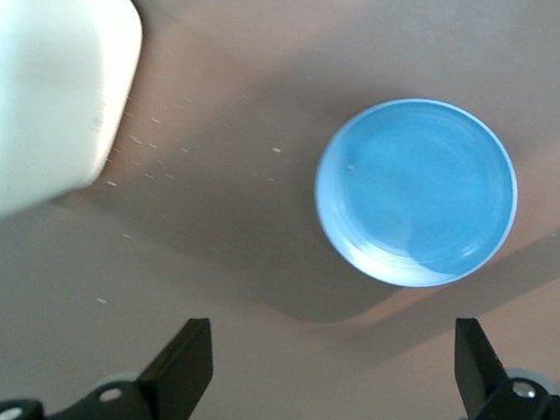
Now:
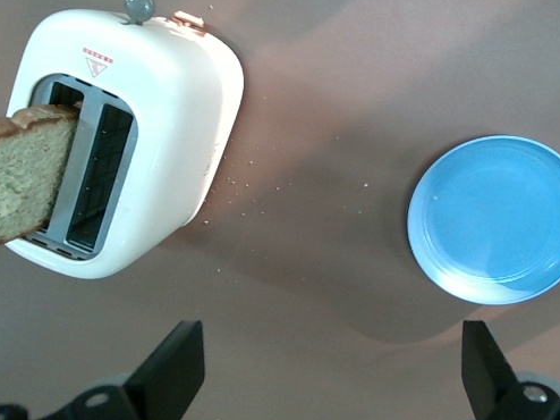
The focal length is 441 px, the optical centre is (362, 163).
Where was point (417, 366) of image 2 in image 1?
[336, 347]
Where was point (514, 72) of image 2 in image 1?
[437, 28]
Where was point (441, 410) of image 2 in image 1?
[362, 395]
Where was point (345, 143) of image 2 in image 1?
[253, 103]
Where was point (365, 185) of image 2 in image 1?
[277, 150]
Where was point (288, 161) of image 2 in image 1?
[194, 121]
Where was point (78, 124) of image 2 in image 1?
out of view
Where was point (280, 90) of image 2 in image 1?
[183, 41]
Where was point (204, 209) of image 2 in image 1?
[109, 170]
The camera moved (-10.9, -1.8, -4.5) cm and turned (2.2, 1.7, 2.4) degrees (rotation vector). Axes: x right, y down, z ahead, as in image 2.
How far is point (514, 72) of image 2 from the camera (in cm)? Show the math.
Same point in image 1: (437, 28)
Lens distortion: small
With the camera's turn undone = (437, 28) rotated by (-2.2, -1.7, -2.4) degrees = (418, 44)
Shift in x = 418 - 514 = -96 px
Pixels from centre = 418 - 362 = 56 px
Depth = (focal length × move right - pixels from centre × move ahead) / shift = (441 × (-10.9) - 56 × (-4.5)) / (-96) = (-4806.9 - (-252)) / (-96) = -4554.9 / (-96) = 47.4 cm
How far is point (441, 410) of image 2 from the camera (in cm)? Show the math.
Same point in image 1: (362, 395)
Lens distortion: small
With the camera's turn undone = (362, 395) rotated by (-2.2, -1.7, -2.4) degrees = (359, 417)
Shift in x = 359 - 441 = -82 px
Pixels from centre = 359 - 362 = -3 px
Depth = (focal length × move right - pixels from centre × move ahead) / shift = (441 × (-10.9) - (-3) × (-4.5)) / (-82) = (-4806.9 - 13.5) / (-82) = -4820.4 / (-82) = 58.8 cm
